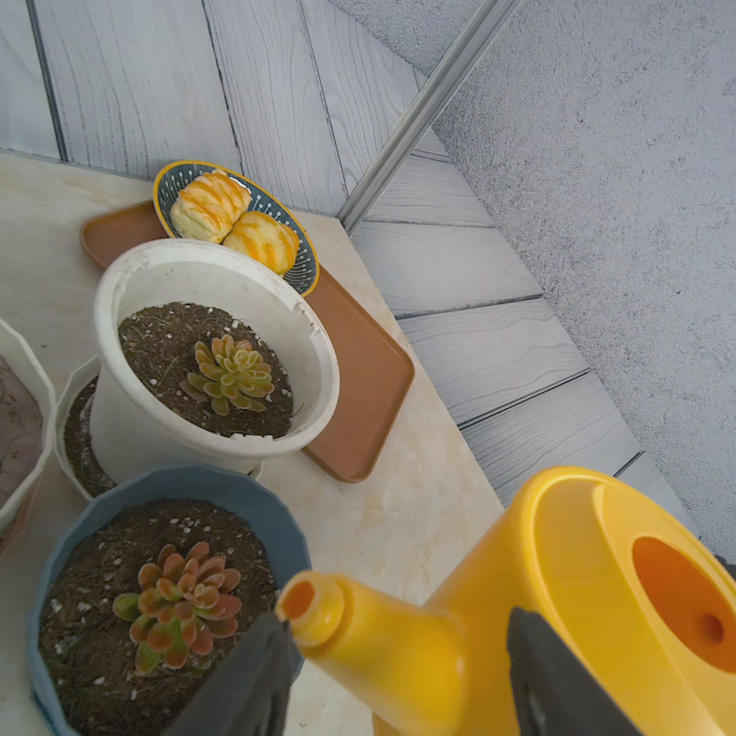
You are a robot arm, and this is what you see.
Measured against the claw, the reddish succulent located at (181, 606) lies left.
Along the gripper's pointing direction, the reddish succulent located at (181, 606) lies ahead of the fingertips by 9 centimetres.
